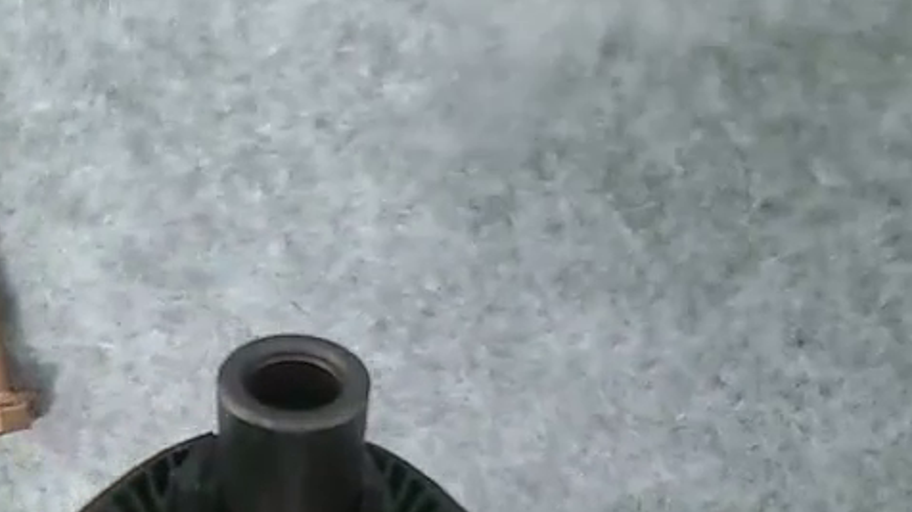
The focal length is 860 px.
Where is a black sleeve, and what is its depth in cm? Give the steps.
Pixel: (292, 476)
Endpoints: (219, 477), (364, 477)
Size in the image = 364 − 219 = 145 px
Actual size ≈ 2.0 cm
Distance = focal length × actual size / size in the image = 860 × 2.0 / 145 = 11.9 cm
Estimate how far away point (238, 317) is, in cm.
22.4
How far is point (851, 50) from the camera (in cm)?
19.7
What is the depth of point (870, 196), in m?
0.199
